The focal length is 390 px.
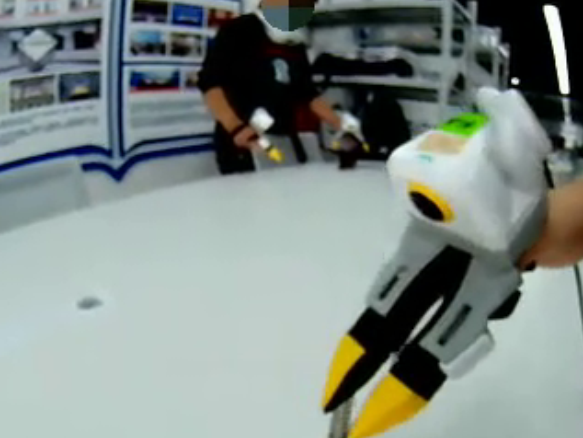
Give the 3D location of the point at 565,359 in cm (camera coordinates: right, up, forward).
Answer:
(34.1, -15.8, 37.2)

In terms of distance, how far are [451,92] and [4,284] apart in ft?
9.278

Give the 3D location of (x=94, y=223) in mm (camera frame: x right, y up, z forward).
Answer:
(-472, 6, 858)

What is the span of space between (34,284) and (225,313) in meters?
0.351

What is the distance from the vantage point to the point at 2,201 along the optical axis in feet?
2.734

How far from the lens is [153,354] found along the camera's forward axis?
383 millimetres

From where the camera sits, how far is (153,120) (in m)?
2.359

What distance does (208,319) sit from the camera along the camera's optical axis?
0.457 m

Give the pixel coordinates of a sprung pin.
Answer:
(341,426)

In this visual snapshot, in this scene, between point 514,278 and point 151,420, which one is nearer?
point 514,278

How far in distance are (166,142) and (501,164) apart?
99.58 inches

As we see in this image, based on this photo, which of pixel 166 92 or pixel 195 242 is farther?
pixel 166 92

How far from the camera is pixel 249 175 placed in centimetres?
142.6

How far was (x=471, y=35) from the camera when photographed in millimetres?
2483

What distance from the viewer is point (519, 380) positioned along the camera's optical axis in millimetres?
343

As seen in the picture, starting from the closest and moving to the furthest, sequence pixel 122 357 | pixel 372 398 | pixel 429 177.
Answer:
1. pixel 429 177
2. pixel 372 398
3. pixel 122 357

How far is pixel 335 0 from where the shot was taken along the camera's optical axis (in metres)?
2.592

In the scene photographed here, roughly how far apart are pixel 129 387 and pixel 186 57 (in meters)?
2.515
